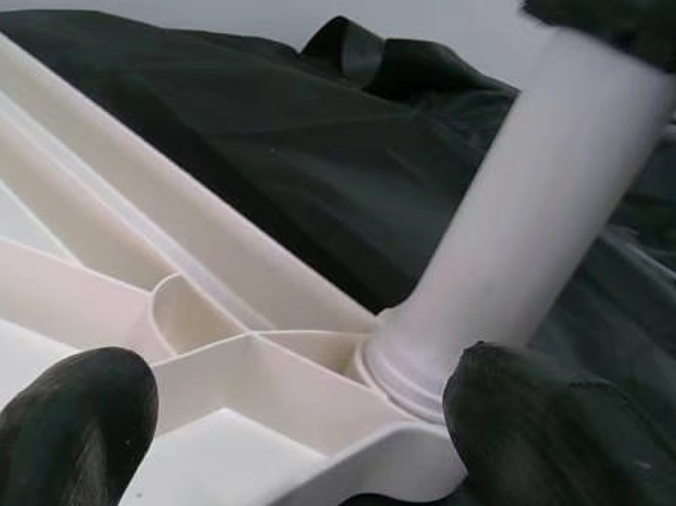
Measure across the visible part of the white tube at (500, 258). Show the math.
Physical size ≈ 10.9 cm
Edge pixels: (408, 410), (626, 55)
Apparent size = √((626 − 408)² + (410 − 55)²) = 417 px
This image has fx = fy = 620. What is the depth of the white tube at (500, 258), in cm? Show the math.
Depth = focal length × physical size / apparent size = 620 × 10.9 / 417 = 16.2 cm
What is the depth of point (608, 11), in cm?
13.6
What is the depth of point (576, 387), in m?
0.07
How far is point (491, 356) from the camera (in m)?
0.09
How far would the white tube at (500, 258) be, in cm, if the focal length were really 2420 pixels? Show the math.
Depth = focal length × physical size / apparent size = 2420 × 10.9 / 417 = 63.3 cm
